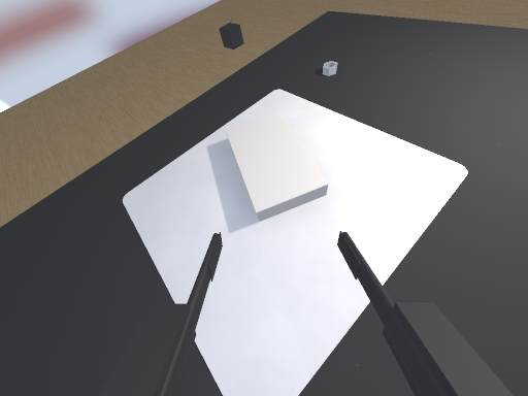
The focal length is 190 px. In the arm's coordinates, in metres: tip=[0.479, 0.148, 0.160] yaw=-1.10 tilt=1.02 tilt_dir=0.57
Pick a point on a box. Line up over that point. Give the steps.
Box: at (274, 166)
Going straight down, the gripper lands at: (291, 276)
Offset right in the picture: about -0.011 m
Offset up in the picture: about 0.163 m
Picture right, in the arm's axes = (cos(yaw), sin(yaw)) = (cos(-1.10), sin(-1.10)) = (0.454, -0.891)
Picture up, in the arm's axes = (-sin(yaw), cos(yaw)) = (0.891, 0.454)
Move = offset right * picture right + offset up * picture up = -0.011 * (0.454, -0.891) + 0.163 * (0.891, 0.454) = (0.140, 0.084) m
New position = tip + move = (0.479, 0.148) + (0.140, 0.084) = (0.619, 0.232) m
Distance to move = sqrt(0.140^2 + 0.084^2) = 0.163 m
Lined up already (within 0.02 m)? 0.163 >= 0.02, so no
